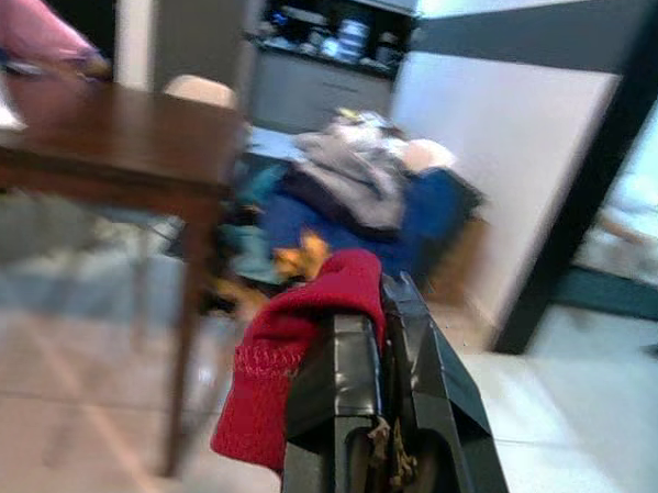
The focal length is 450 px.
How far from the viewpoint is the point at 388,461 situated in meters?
0.07

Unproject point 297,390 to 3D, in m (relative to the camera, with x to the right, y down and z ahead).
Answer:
(-0.005, 0.023, 0.072)

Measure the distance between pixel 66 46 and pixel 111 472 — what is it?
1123 mm

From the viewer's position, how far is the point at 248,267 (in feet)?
2.81

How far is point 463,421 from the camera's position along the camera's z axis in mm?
68

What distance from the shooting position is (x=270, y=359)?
87 millimetres

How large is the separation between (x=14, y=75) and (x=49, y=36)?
0.29 metres

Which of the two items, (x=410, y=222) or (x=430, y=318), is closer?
(x=430, y=318)

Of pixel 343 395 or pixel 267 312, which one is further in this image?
pixel 267 312

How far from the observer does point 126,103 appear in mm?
1000

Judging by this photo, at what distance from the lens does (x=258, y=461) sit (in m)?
0.09

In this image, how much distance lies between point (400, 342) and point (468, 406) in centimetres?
1.5

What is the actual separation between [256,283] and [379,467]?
799 millimetres

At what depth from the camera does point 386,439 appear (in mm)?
66

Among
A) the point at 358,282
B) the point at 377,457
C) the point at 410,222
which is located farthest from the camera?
the point at 410,222

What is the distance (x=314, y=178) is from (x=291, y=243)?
0.13 meters

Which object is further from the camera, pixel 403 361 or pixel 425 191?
pixel 425 191

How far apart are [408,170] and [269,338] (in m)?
0.84

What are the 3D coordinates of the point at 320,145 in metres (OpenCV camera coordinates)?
(-0.016, -0.196, 0.848)

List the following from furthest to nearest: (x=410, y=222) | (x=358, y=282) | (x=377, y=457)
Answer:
(x=410, y=222) → (x=358, y=282) → (x=377, y=457)

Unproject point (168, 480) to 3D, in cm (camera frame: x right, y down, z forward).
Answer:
(-33.4, 48.7, 92.3)

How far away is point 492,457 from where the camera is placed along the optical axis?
0.219ft

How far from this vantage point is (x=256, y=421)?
8.7 cm
